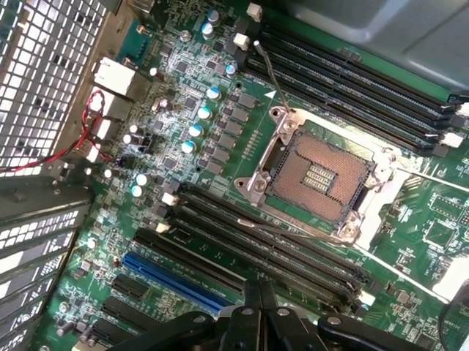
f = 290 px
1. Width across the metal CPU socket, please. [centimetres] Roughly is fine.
6 cm
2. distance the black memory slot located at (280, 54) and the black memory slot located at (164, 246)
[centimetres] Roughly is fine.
16 cm
